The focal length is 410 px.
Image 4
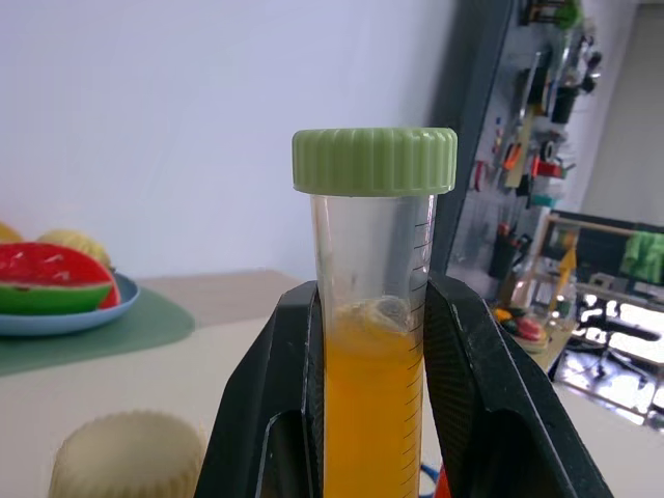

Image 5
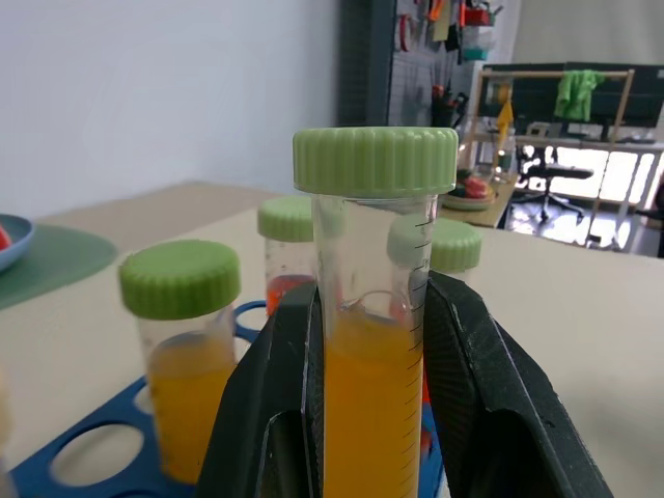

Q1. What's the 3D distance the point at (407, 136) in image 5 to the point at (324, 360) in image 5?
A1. around 0.050m

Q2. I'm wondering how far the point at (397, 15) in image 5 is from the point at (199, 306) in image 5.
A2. around 1.103m

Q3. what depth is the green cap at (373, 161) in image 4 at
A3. around 0.072m

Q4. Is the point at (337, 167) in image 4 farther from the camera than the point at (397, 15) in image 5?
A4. no

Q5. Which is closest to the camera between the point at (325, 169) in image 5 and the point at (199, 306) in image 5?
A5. the point at (325, 169) in image 5

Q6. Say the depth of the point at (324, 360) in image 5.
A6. around 0.090m

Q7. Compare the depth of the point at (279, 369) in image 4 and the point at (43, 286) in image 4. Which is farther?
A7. the point at (43, 286) in image 4

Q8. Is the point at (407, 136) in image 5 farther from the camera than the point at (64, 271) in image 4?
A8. no

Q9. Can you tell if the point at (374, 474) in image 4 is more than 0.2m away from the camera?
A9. no

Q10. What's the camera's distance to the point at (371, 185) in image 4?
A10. around 0.073m

